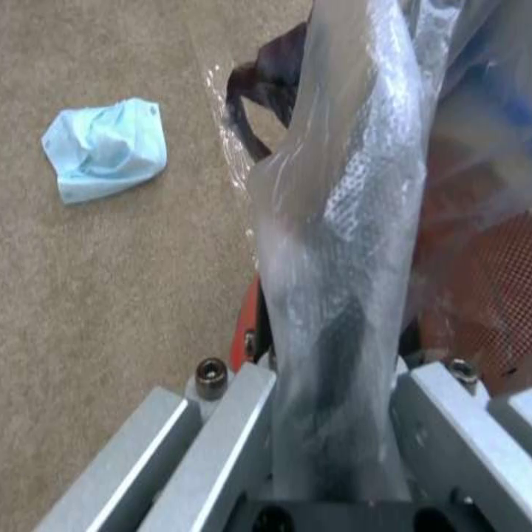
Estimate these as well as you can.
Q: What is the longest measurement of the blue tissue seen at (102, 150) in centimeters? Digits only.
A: 12.0
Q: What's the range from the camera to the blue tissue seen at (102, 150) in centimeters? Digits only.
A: 35.7
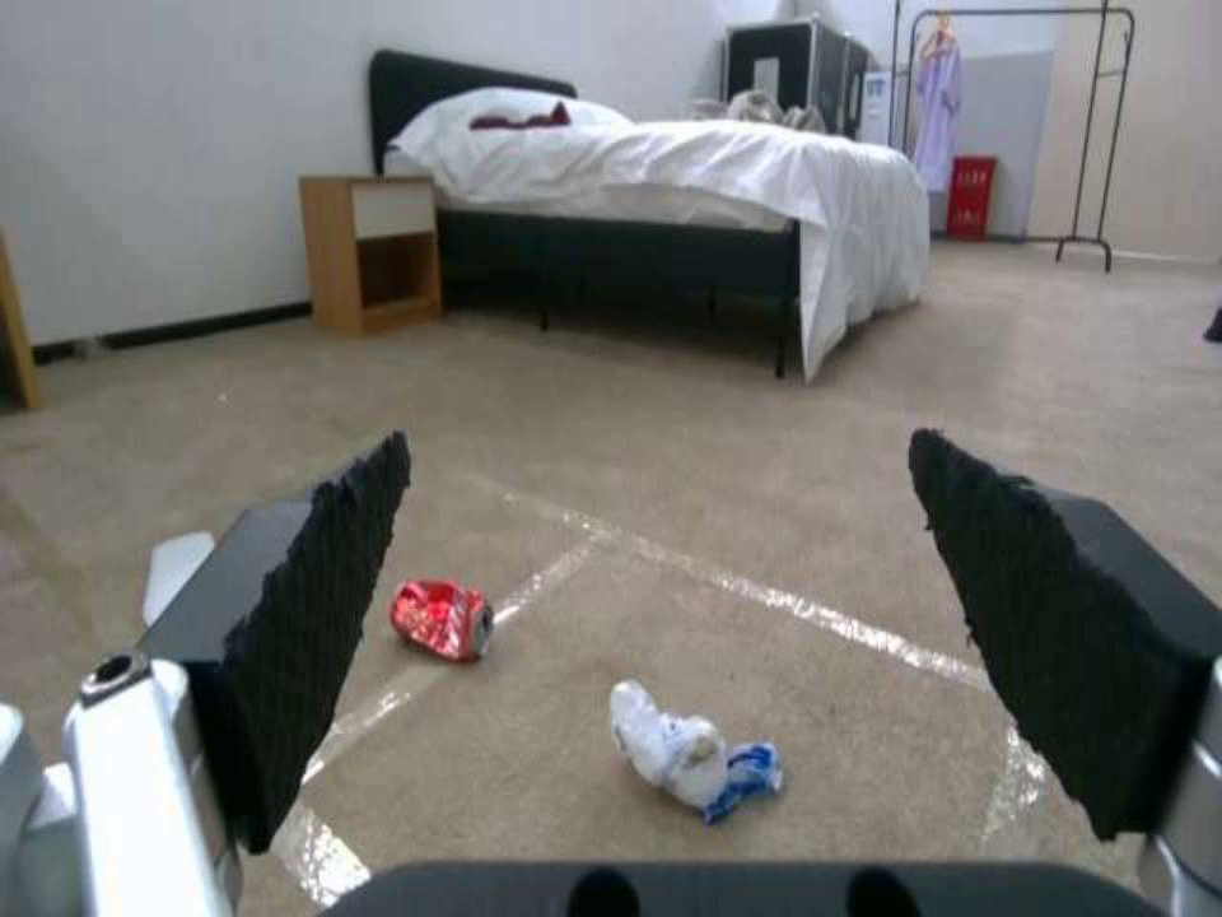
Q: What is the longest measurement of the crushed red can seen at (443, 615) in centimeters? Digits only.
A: 14.2
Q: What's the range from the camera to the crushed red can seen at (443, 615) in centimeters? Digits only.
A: 82.3
